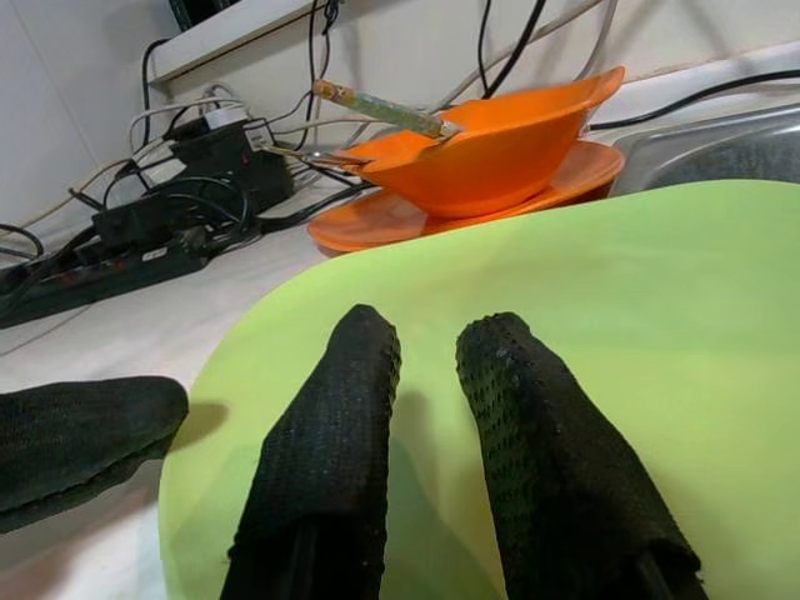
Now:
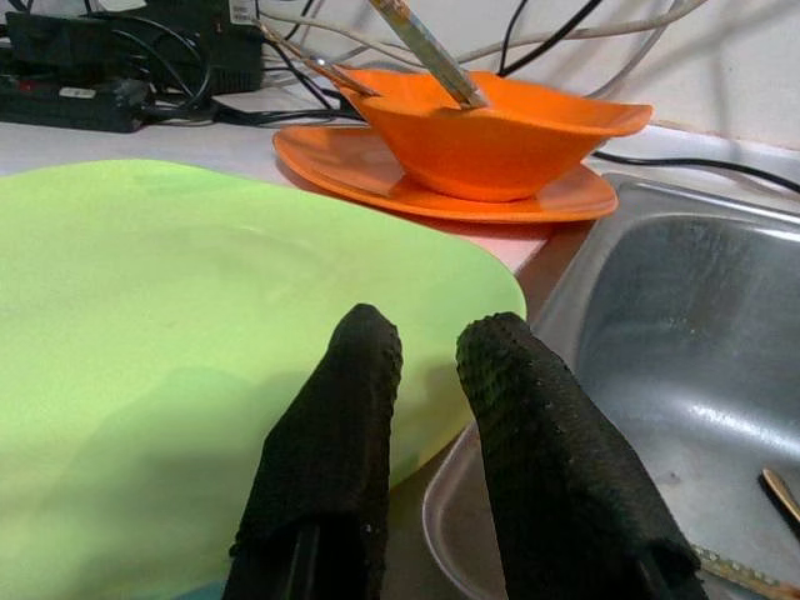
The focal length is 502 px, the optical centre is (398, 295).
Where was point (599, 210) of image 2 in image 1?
[608, 175]
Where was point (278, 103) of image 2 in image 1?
[311, 199]
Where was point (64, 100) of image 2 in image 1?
[146, 264]
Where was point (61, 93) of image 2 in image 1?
[143, 259]
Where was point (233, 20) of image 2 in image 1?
[253, 149]
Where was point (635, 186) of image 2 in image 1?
[649, 140]
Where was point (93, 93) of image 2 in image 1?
[165, 249]
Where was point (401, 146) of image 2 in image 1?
[412, 192]
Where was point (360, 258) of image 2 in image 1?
[398, 295]
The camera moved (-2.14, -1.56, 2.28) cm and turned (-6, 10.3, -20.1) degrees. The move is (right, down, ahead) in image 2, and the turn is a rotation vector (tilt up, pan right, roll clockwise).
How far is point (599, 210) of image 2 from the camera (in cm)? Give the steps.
In image 1: (608, 175)
Lens distortion: small
Corrected for the turn = (608, 175) rotated by (6, -10.3, 20.1) degrees = (549, 190)
Shift in x = 549 - 599 = -50 px
Pixels from centre = 549 - 398 = 151 px
Depth = (focal length * move right - pixels from centre * move ahead) / shift = (502 * (-2.14) - 151 * 2.28) / (-50) = (-1074.28 - 344.28) / (-50) = -1418.56 / (-50) = 28.4 cm
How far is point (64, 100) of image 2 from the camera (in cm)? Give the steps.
In image 1: (146, 264)
Lens distortion: small
Corrected for the turn = (146, 264) rotated by (6, -10.3, 20.1) degrees = (56, 91)
Shift in y = 91 - 100 = -9 px, too small to triangulate
Depth: about 37.8 cm
